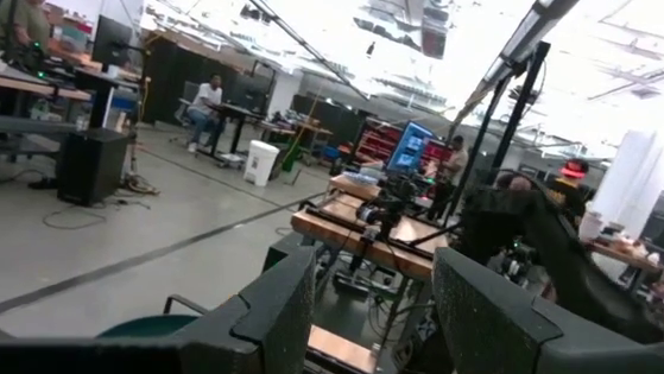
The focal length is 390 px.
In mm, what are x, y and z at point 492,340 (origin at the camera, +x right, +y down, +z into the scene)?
(30, 29, 70)

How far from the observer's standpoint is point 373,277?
9.352 feet

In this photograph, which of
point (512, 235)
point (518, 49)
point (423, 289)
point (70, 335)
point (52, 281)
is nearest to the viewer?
point (512, 235)

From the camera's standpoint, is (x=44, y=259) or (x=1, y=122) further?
(x=1, y=122)

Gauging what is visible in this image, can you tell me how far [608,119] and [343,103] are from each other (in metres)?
3.35

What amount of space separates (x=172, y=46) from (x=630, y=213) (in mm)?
6299

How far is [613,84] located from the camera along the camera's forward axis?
4.21m

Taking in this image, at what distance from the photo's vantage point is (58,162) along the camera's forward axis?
3153 millimetres

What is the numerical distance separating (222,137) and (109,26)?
2.46 meters

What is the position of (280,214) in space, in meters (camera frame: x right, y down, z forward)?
(-0.605, 0.327, 4.596)

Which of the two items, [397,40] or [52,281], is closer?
[52,281]

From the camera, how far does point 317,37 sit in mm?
5368

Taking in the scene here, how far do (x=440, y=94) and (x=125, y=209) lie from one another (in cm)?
394.3

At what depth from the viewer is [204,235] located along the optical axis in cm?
335.1

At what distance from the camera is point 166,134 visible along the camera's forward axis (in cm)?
624.5

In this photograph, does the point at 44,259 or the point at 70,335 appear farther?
the point at 44,259

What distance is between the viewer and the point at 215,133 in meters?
5.89

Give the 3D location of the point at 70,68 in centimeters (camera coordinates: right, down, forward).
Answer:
(-241.6, -109.7, 363.0)

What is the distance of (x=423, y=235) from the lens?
193.4cm

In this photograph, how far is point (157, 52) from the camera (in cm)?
582.2

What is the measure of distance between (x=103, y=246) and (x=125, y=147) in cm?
118.7

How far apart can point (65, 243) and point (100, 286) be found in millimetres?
570

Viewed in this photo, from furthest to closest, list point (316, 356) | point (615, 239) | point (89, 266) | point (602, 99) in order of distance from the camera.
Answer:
point (602, 99) → point (615, 239) → point (89, 266) → point (316, 356)
